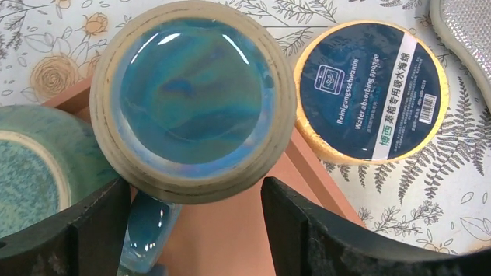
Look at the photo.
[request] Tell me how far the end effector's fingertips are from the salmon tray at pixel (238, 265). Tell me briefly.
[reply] 11.3 cm in a straight line.
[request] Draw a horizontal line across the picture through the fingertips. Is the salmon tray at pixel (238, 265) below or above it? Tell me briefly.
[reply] The salmon tray at pixel (238, 265) appears below the fingertips in the picture.
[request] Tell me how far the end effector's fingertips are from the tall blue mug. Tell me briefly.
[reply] 3.8 cm in a straight line.
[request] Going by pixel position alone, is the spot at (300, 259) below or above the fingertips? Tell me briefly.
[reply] The spot at (300, 259) appears below the fingertips in the frame.
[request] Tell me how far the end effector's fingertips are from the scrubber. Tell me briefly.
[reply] 25.9 cm in a straight line.
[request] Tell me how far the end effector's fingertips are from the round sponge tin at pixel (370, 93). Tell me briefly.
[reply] 15.0 cm in a straight line.
